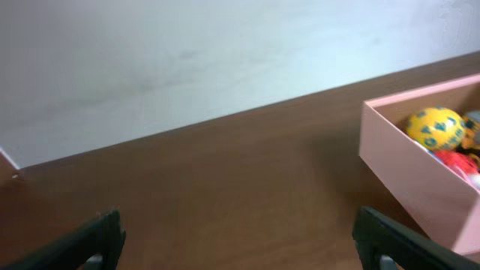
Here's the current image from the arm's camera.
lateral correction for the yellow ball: Right.
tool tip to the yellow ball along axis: 23.3 cm.
